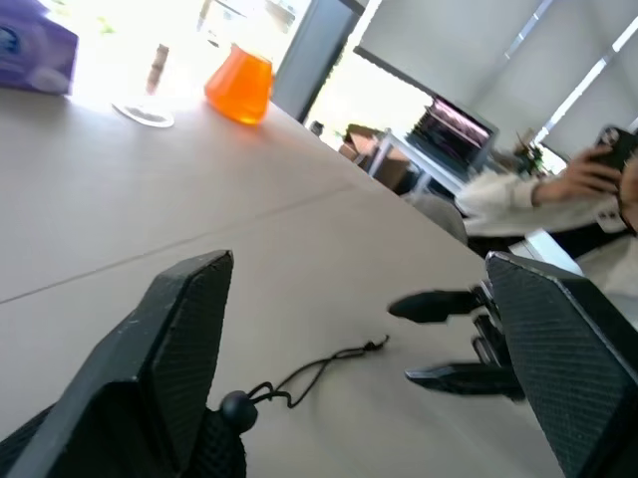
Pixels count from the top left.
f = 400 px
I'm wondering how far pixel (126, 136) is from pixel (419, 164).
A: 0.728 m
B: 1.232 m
B
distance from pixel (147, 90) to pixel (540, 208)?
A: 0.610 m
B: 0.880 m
B
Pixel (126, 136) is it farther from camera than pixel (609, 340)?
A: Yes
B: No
A
